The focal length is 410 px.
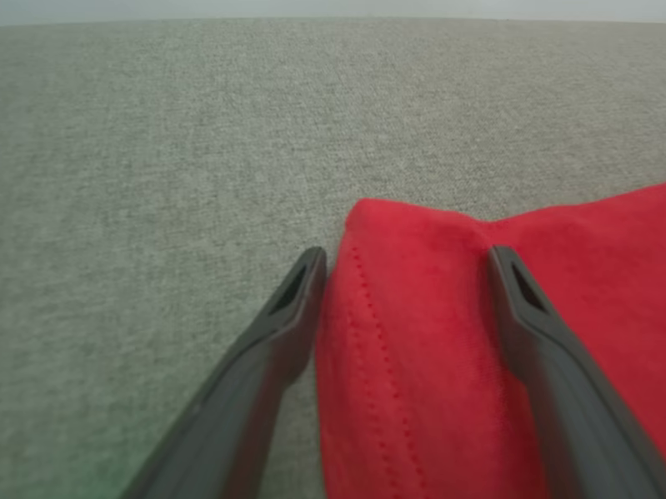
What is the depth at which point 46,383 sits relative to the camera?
8.7 cm

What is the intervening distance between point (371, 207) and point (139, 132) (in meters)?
0.081

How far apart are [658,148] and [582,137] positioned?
3.5 centimetres

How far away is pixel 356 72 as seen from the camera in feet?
0.566

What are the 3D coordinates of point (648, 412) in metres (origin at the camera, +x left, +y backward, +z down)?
(-0.073, -0.080, 0.038)

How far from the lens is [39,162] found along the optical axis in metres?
0.129

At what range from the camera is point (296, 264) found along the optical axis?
9.9 centimetres

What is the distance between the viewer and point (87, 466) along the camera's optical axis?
7.7 centimetres

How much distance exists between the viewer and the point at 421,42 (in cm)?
20.3

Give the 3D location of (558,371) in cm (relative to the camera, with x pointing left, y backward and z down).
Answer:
(-4.0, -6.5, 2.2)

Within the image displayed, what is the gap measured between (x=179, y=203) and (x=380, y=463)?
0.085 m

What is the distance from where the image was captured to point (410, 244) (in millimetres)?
108

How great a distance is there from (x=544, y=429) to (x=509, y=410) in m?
0.015

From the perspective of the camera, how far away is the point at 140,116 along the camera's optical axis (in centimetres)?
14.5

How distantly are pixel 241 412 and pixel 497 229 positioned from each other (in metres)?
0.084

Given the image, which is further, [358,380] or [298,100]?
[298,100]

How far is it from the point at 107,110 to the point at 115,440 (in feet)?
0.370

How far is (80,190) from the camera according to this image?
0.121 metres

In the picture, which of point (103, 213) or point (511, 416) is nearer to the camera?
point (511, 416)

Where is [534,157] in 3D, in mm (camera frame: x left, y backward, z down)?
(-74, -136, -34)

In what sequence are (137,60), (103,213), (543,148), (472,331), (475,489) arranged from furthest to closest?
(137,60)
(543,148)
(103,213)
(472,331)
(475,489)

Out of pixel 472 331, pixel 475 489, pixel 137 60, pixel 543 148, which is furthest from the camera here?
pixel 137 60

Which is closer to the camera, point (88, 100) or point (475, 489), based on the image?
point (475, 489)
